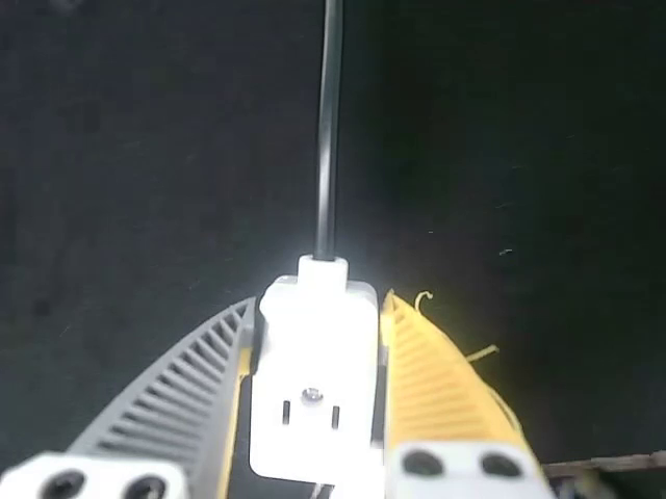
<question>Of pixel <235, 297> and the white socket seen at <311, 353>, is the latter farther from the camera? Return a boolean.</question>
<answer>false</answer>
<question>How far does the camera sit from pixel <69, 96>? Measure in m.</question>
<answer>~0.172 m</answer>
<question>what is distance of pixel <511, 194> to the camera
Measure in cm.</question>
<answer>~19.4 cm</answer>
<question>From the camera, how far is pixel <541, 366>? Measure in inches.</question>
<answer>~9.1 in</answer>
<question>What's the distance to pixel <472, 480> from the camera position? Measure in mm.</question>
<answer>~71 mm</answer>
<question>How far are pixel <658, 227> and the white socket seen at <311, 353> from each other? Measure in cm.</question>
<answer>~16.8 cm</answer>
